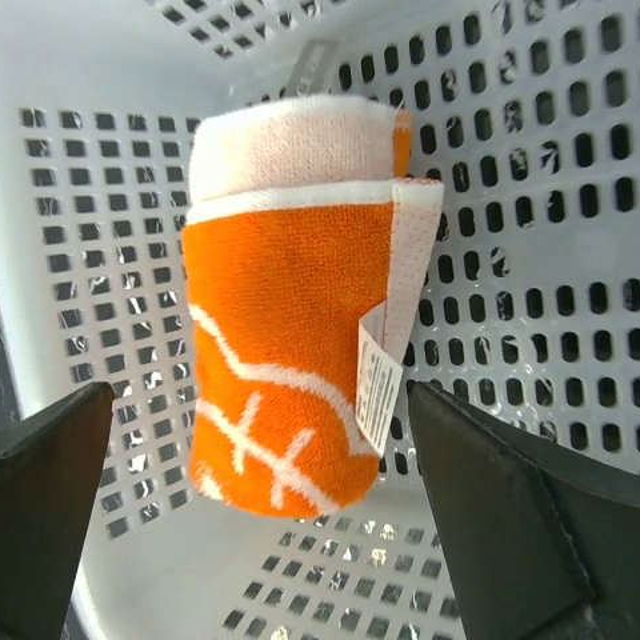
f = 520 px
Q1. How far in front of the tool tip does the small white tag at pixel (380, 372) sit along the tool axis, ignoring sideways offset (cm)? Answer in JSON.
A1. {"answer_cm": 0.9}

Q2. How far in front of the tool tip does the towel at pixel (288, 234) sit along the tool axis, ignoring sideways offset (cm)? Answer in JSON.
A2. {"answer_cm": 4.2}

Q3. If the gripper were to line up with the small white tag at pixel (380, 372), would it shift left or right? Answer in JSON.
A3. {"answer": "right"}

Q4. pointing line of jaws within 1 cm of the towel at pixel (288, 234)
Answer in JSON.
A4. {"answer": false}

